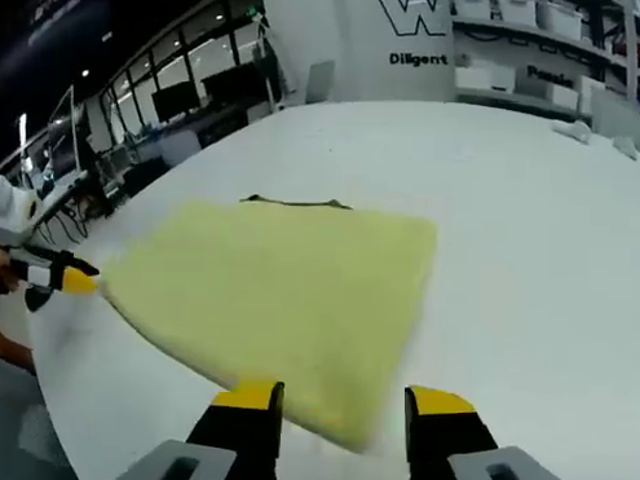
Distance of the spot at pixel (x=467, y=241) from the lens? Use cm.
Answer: About 23.0 cm
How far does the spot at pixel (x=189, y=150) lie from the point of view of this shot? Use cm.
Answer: About 200.6 cm
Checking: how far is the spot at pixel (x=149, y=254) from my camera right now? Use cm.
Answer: About 31.7 cm
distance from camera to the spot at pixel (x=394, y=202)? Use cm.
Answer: About 30.3 cm
